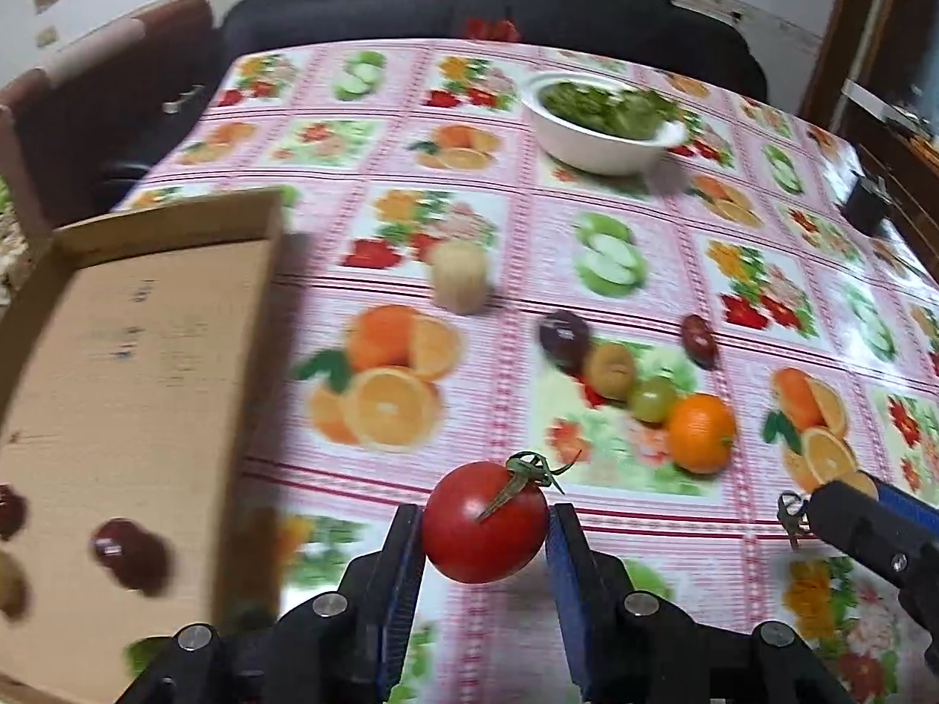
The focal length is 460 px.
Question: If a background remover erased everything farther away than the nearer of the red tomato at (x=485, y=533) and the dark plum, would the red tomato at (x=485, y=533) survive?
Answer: Yes.

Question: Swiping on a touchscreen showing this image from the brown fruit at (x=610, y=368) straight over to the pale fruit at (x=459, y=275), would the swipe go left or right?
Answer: Left.

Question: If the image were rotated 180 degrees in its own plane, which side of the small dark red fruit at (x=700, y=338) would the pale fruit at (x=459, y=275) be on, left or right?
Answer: Right.

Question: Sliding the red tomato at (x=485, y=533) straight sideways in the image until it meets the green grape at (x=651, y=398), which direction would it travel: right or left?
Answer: Right.

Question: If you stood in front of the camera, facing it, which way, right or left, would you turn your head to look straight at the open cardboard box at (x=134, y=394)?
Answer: Right.

